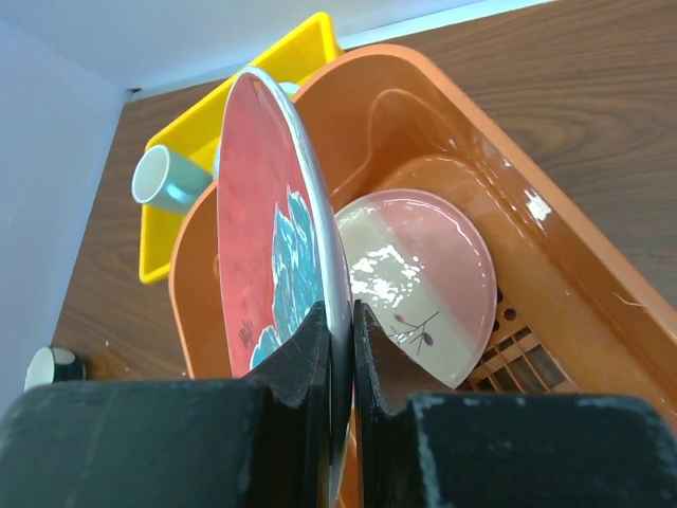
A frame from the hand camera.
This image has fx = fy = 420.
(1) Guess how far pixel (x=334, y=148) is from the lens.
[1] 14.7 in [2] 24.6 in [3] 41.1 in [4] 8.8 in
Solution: 1
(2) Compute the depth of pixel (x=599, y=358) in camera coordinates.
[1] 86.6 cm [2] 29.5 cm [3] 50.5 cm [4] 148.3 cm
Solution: 2
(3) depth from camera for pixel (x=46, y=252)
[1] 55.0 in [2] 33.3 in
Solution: 2
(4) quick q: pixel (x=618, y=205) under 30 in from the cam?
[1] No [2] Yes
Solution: 2
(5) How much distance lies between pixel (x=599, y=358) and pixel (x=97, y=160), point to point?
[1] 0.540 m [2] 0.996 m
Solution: 2
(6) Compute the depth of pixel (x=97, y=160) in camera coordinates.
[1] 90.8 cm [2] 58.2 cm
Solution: 1
